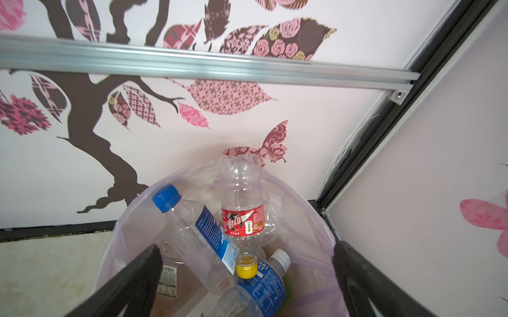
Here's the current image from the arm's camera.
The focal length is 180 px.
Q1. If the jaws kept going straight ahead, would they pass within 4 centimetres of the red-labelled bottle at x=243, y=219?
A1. no

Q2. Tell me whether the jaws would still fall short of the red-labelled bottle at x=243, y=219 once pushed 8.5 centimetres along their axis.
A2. yes

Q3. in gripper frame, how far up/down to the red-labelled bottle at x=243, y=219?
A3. down 9.1 centimetres

